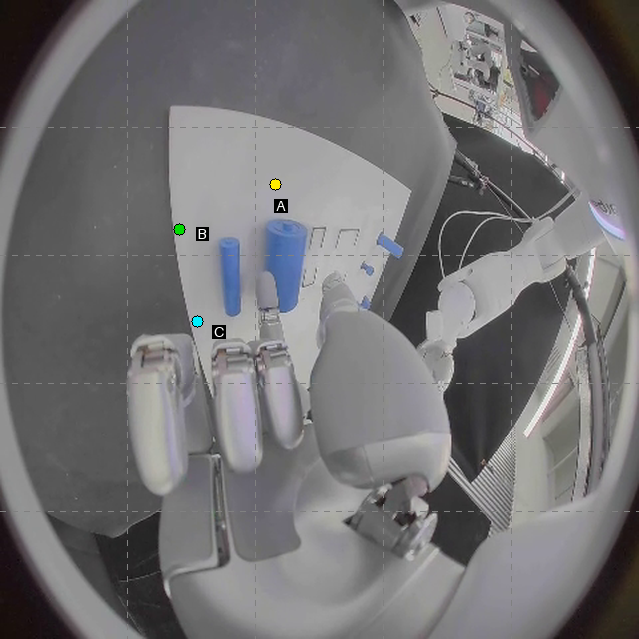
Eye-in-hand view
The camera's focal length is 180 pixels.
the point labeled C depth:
0.13m
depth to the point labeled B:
0.09m
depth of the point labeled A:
0.12m
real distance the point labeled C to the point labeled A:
0.11m
